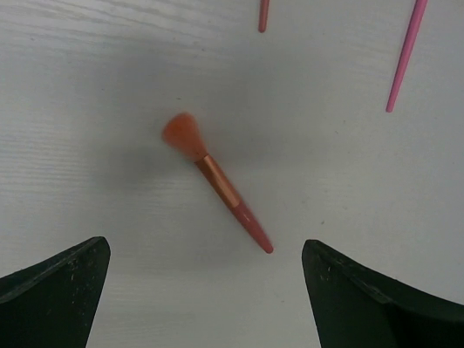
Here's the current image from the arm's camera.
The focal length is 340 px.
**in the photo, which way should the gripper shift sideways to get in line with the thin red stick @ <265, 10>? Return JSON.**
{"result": "right"}

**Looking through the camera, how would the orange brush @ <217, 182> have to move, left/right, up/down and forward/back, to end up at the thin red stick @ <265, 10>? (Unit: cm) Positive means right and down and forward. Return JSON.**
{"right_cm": 2.6, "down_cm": -9.2, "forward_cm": -3.0}

